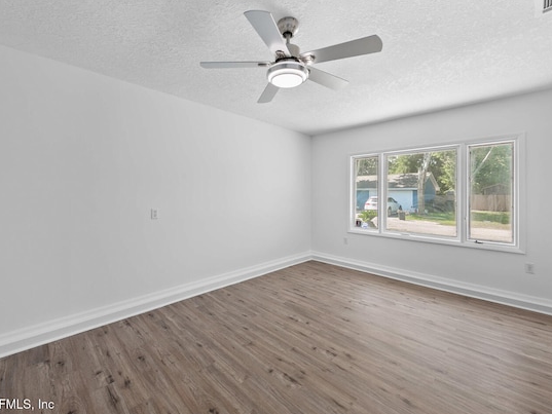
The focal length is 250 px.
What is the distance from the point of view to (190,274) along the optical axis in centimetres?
340

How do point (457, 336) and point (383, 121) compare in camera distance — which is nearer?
point (457, 336)

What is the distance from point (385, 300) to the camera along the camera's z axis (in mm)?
3323

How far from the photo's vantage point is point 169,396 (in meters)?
1.71

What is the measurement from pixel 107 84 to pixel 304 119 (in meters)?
2.75

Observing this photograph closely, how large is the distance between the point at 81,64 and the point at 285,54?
2.11m

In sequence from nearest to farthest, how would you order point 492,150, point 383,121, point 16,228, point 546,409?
1. point 546,409
2. point 16,228
3. point 492,150
4. point 383,121

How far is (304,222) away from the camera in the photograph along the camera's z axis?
527 centimetres

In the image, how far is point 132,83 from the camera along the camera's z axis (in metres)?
2.83

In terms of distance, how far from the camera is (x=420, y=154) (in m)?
4.14

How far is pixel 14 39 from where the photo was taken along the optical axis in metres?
2.01

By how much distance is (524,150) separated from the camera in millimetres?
3200

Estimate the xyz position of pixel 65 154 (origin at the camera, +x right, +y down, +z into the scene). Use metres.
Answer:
(-2.07, -0.51, 2.40)

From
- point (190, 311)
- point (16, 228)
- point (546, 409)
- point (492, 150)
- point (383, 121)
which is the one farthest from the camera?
point (383, 121)

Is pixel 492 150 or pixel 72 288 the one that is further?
pixel 492 150

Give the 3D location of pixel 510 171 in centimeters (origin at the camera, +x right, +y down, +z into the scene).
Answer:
(305, -47, 339)

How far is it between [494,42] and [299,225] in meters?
3.73

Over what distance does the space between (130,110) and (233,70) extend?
1.31 meters

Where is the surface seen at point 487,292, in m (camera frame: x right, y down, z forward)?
(2.76, 1.11, 3.40)

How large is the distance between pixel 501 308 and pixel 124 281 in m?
4.47

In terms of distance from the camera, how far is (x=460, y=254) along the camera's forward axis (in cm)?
365

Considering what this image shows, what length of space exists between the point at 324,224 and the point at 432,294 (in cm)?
218
